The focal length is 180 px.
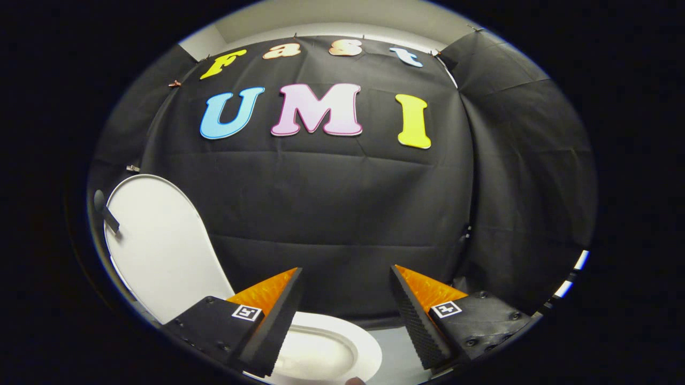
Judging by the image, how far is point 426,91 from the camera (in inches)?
26.96

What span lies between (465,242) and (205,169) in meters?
1.287

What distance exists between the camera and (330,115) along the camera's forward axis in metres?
0.645

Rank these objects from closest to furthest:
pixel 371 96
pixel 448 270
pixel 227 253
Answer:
1. pixel 227 253
2. pixel 371 96
3. pixel 448 270

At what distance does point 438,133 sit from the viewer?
2.278 ft

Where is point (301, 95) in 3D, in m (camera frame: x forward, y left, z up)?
(0.627, 0.202, 0.524)

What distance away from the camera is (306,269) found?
632 millimetres

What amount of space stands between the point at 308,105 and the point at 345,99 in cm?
16.3

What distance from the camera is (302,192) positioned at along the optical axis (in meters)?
0.636

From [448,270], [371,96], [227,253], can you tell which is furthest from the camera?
[448,270]

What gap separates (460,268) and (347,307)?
24.24 inches

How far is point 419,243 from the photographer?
2.264ft

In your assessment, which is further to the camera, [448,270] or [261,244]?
[448,270]

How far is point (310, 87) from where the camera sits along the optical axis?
24.76 inches

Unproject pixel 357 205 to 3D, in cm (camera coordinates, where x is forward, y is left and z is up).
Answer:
(66.1, -3.9, -2.6)

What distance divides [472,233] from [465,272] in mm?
237

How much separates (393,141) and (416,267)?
2.081 feet

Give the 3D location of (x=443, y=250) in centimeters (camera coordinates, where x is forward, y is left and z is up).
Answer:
(70.8, -45.6, -27.6)

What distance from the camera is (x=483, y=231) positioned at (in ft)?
2.032

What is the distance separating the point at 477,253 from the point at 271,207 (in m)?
0.944

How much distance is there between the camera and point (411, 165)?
686 mm

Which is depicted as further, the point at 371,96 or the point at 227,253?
the point at 371,96
